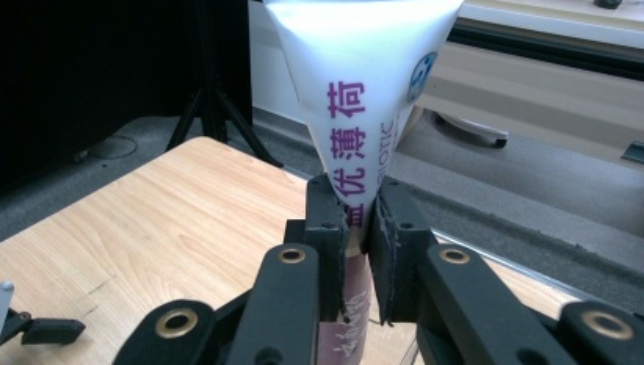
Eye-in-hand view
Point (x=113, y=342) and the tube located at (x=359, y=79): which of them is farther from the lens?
Looks like point (x=113, y=342).
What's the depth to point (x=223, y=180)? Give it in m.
Looks like 0.510 m.
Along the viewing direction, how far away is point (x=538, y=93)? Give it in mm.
Its depth is about 1112 mm.
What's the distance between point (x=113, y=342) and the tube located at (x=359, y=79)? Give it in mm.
Approximately 365 mm.
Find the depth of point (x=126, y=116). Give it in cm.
Point (x=126, y=116) sits about 149.5 cm away.
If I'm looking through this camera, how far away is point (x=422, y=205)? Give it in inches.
About 53.7 in from the camera.
